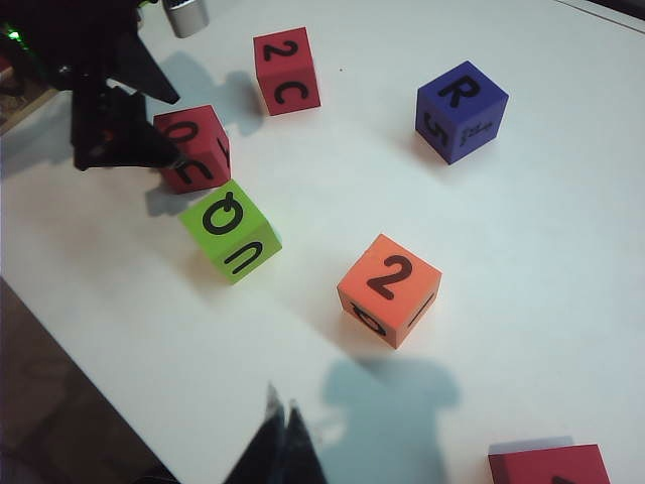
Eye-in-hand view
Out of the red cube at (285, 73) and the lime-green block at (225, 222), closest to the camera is the lime-green block.
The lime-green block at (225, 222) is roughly 49 mm across.
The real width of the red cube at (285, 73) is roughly 50 mm.
